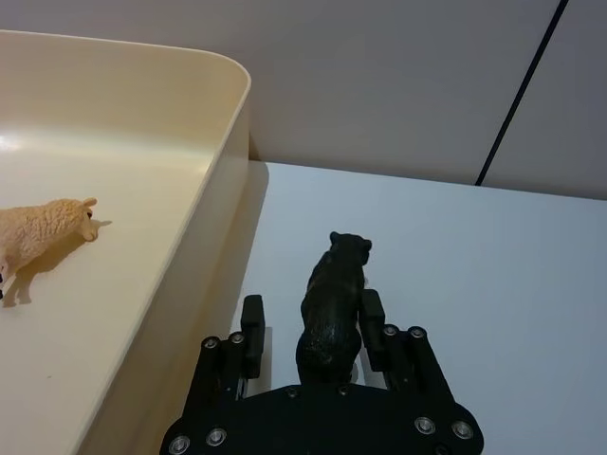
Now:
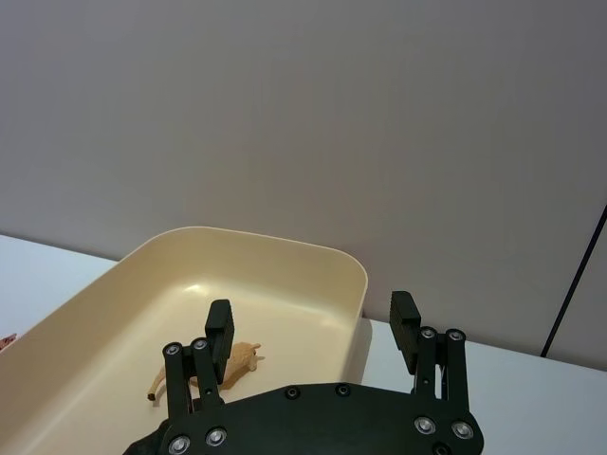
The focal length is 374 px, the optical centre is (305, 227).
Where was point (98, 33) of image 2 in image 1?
out of view
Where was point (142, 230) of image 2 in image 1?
out of view
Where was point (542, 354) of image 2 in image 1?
[478, 181]
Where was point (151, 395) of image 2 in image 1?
out of view
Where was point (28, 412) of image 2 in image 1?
out of view
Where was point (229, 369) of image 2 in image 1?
[41, 238]
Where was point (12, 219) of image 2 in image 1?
out of view
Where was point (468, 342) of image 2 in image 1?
[391, 177]
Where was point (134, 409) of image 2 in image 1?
out of view
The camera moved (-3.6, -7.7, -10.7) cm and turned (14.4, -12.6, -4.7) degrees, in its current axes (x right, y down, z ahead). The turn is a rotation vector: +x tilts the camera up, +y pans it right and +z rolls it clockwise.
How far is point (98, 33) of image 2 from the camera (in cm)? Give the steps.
Match in image 1: out of view, so can't triangulate
Depth ≈ 35.6 cm
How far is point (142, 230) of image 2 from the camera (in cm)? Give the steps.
Match in image 1: out of view, so can't triangulate
Depth ≈ 47.5 cm
